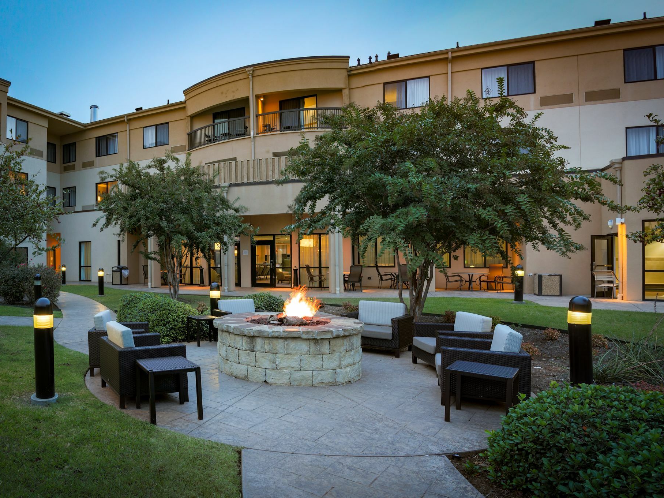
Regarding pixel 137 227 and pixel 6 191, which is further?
pixel 137 227

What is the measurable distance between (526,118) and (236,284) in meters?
14.8

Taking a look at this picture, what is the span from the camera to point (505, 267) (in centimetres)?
1810

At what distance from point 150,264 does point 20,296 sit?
7600 millimetres

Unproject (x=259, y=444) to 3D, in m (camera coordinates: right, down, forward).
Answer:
(-0.66, 1.76, 3.92)

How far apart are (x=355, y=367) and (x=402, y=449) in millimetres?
2287

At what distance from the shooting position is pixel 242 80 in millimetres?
20068

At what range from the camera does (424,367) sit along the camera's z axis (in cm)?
694

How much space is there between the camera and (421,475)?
11.2 feet

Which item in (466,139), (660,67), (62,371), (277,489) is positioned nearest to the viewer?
(277,489)

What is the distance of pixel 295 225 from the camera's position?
30.6ft

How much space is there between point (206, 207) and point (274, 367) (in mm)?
8928

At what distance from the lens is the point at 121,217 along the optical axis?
1258cm

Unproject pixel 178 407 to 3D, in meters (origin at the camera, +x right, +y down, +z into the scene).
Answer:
(-1.74, 1.79, 4.92)

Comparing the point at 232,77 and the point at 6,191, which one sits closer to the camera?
the point at 6,191

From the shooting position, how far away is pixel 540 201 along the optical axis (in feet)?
25.0

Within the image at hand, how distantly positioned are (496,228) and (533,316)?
164 inches

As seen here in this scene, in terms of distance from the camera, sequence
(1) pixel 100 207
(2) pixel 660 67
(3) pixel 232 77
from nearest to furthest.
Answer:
(1) pixel 100 207, (2) pixel 660 67, (3) pixel 232 77

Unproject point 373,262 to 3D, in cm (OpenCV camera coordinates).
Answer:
(188, 60, 2004)

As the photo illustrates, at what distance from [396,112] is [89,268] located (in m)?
22.2

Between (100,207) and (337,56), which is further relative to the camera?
(337,56)

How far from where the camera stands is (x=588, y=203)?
15923 millimetres

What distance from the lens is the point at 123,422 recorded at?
13.7ft
